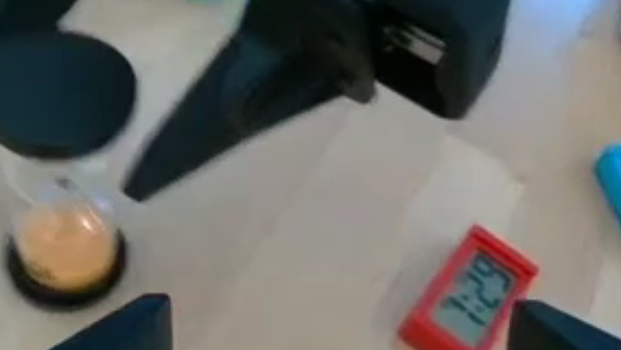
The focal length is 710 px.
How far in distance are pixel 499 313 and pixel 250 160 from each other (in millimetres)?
128

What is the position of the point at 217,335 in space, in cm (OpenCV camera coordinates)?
(-3.6, 6.2, 27.0)

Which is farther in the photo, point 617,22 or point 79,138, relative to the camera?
point 617,22

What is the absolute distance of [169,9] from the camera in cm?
37.9

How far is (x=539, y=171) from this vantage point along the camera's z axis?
1.221 feet

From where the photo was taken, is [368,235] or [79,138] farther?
[368,235]

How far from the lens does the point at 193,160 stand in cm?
20.1

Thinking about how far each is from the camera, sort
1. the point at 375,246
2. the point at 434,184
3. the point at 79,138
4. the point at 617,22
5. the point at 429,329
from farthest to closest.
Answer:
the point at 617,22
the point at 434,184
the point at 375,246
the point at 429,329
the point at 79,138

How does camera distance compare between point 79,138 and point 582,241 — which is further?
point 582,241

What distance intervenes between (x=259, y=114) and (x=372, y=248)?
12.4 cm

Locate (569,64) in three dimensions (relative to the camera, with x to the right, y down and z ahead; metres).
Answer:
(0.155, -0.066, 0.438)

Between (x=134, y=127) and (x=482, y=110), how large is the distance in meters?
0.187

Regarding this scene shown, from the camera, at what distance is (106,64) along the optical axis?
208 mm

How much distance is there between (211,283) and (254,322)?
2.4 centimetres

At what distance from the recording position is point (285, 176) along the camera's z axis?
0.328 metres

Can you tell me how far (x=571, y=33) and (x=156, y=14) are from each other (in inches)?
10.24

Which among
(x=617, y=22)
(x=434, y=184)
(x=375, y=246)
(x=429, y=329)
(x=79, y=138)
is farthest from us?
(x=617, y=22)

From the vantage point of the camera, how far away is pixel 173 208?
30.1 centimetres

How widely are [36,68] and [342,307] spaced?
0.155 meters

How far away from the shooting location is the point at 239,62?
19.1 cm

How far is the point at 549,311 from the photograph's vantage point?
0.101 meters

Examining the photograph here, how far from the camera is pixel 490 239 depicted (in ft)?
1.030

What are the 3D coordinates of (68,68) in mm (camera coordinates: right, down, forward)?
(-71, -31, 204)
